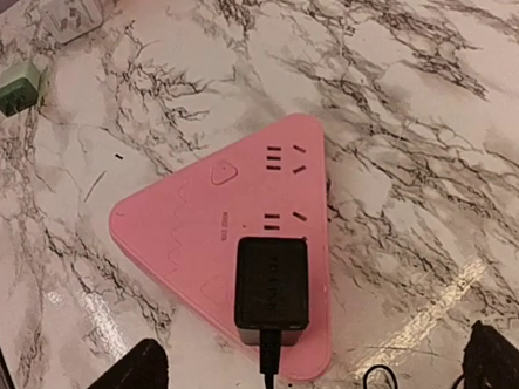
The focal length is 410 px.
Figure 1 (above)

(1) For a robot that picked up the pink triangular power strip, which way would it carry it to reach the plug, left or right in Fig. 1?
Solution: right
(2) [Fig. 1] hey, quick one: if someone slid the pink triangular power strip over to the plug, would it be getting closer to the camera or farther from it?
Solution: closer
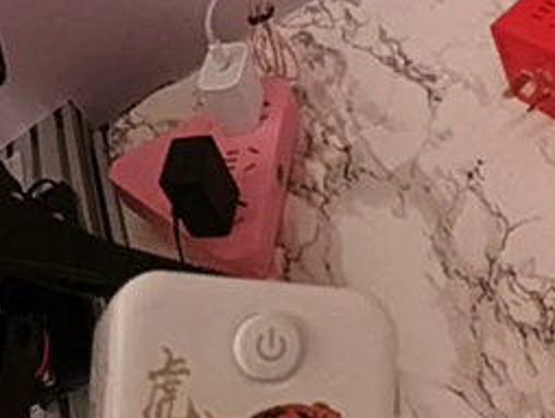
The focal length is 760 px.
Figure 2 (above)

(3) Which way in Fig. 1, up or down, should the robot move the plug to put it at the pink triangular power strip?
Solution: up
